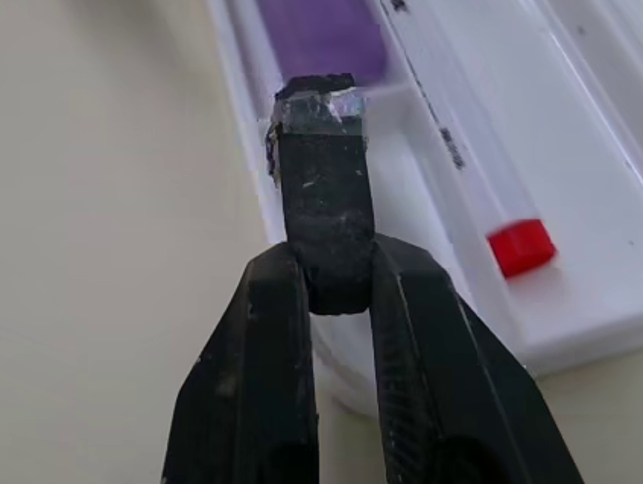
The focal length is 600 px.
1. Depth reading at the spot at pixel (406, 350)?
7 centimetres
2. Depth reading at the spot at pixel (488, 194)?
13 centimetres
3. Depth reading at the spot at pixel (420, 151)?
14 centimetres
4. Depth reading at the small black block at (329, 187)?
10 centimetres
